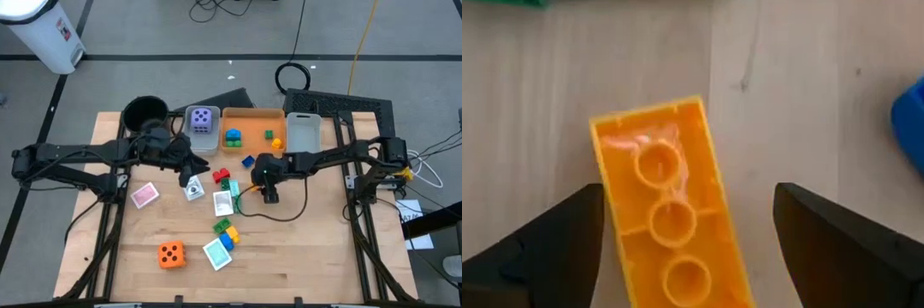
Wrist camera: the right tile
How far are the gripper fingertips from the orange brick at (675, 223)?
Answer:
It's 8 mm.
